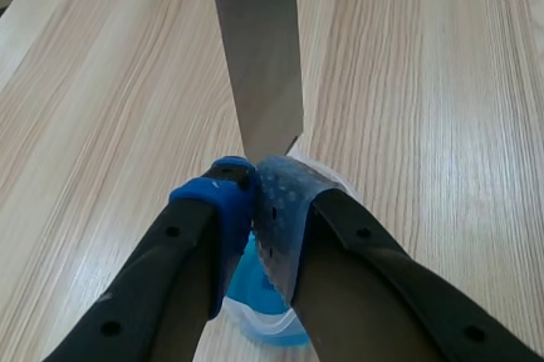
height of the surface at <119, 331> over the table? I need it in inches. It's 9.6 inches up.
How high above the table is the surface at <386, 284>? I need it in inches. It's 9.1 inches up.
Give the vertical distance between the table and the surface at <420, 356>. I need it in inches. It's 9.2 inches up.
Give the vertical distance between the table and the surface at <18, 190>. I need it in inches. It's 0.0 inches up.
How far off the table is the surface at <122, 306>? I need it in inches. Its height is 9.5 inches.
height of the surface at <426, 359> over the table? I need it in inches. Its height is 9.2 inches.
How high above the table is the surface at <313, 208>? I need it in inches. Its height is 8.7 inches.
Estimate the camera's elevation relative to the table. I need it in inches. It's 12.1 inches up.
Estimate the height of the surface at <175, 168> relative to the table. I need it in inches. It's 0.0 inches up.
